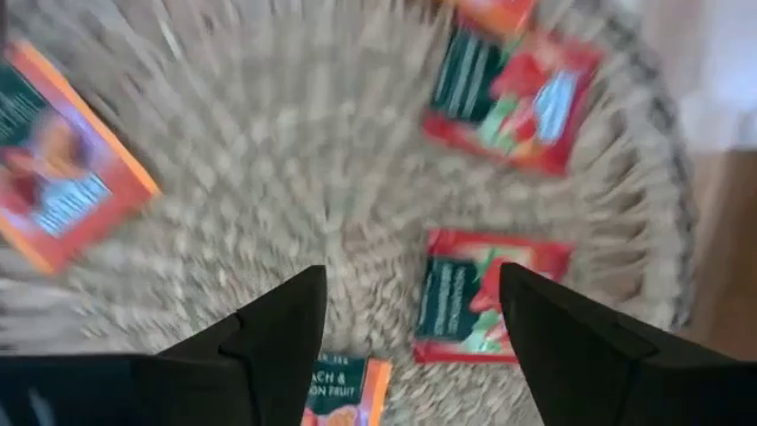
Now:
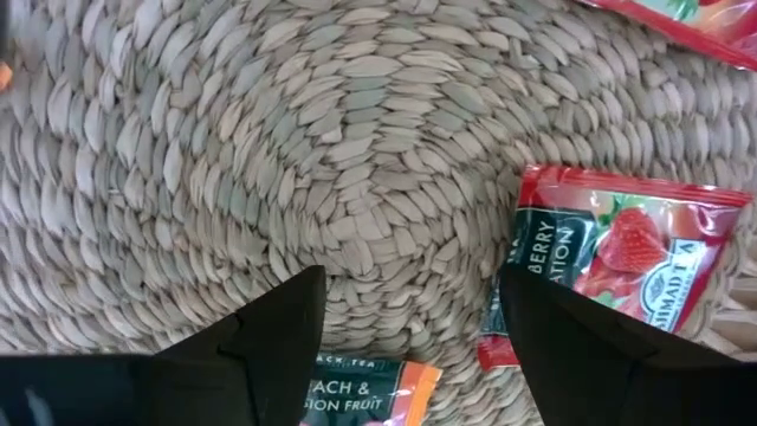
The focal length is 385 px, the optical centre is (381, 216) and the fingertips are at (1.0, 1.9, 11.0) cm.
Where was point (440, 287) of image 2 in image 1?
[389, 308]
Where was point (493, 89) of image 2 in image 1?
[411, 189]
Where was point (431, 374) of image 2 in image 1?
[387, 371]
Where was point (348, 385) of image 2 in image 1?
[331, 375]
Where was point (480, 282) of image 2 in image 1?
[413, 305]
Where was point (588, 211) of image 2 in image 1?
[471, 257]
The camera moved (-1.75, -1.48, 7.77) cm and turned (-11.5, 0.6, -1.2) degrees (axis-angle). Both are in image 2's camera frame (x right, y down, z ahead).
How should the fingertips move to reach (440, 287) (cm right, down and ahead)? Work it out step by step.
Match in image 1: (389, 308)
Lens distortion: small
Without the rotation = (389, 308) rotated by (11.5, -0.6, 1.2) degrees = (384, 229)
Disparity in y = 229 - 287 = -58 px
Pixels from centre = 229 - 216 = 13 px
Depth = (focal length * move down - pixels from centre * move ahead) / disparity = (385 * (-1.48) - 13 * 7.77) / (-58) = (-569.8 - 101.01) / (-58) = -670.81 / (-58) = 11.6 cm
Right of the camera = (x - centre x) * depth / focal length = (440 - 381) * 11.6 / 385 = 1.8 cm
Down from the camera = (y - centre y) * depth / focal length = (287 - 216) * 11.6 / 385 = 2.1 cm
From the fingertips = (right, down, depth) - fingertips = (1.8, 2.1, 11.6) - (1.0, 1.9, 11.0) = (0.8, 0.2, 0.6) cm
Would closing now pinch that exact spot? maybe
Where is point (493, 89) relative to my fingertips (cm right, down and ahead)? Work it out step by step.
Match in image 1: (411, 189)
Lens distortion: small
Without the rotation = (411, 189) rotated by (11.5, -0.6, 1.2) degrees = (409, 110)
Disparity in x = 409 - 493 = -84 px
Pixels from centre = 409 - 381 = 28 px
Depth = (focal length * move right - pixels from centre * move ahead) / disparity = (385 * (-1.75) - 28 * 7.77) / (-84) = (-673.75 - 217.56) / (-84) = -891.31 / (-84) = 10.6 cm
Right of the camera = (x - centre x) * depth / focal length = (493 - 381) * 10.6 / 385 = 3.1 cm
Down from the camera = (y - centre y) * depth / focal length = (89 - 216) * 10.6 / 385 = -3.5 cm
From the fingertips = (right, down, depth) - fingertips = (3.1, -3.5, 10.6) - (1.0, 1.9, 11.0) = (2.1, -5.4, -0.4) cm
Would closing now pinch that exact spot? no
